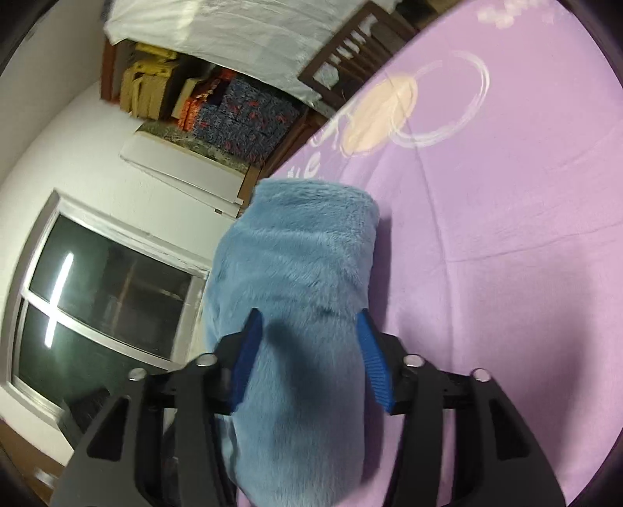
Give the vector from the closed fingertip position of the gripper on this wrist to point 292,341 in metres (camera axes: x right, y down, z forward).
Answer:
(-0.010, 0.012, 0.000)

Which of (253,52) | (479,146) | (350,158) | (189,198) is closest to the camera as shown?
(479,146)

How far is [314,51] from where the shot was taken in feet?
2.054

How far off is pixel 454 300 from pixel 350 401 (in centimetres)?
8.7

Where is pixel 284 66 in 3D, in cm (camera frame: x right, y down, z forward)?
(-8.9, -71.2, 69.2)

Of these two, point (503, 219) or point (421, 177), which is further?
point (421, 177)

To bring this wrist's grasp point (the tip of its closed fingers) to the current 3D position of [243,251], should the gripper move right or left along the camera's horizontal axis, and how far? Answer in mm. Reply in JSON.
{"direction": "left", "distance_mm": 51}

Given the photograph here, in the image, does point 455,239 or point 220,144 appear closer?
point 455,239

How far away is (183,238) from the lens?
115.2cm

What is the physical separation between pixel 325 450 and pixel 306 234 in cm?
13.7

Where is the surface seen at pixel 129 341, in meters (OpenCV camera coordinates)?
(-0.929, 0.442, 0.929)

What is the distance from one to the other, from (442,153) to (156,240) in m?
1.288

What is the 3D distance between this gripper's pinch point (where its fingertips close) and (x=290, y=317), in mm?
14

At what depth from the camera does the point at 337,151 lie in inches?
13.61

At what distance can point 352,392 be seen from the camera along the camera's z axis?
12.0 cm

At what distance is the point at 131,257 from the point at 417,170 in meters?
1.366

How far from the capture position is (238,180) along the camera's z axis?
1357 mm

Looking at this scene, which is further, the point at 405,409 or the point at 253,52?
the point at 253,52

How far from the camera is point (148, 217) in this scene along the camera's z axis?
1062 millimetres

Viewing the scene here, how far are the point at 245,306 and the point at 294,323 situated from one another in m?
0.037

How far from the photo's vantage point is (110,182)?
94.4cm

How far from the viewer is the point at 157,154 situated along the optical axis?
43.44 inches

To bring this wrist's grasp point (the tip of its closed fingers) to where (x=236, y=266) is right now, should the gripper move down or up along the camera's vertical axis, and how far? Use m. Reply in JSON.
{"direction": "up", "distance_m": 0.028}

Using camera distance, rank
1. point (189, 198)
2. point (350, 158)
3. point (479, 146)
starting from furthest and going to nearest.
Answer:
point (189, 198), point (350, 158), point (479, 146)

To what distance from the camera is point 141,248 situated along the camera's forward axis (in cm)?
107.1

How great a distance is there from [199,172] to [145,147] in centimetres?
39.7

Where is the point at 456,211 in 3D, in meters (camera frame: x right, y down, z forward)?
(0.106, -0.032, 0.146)
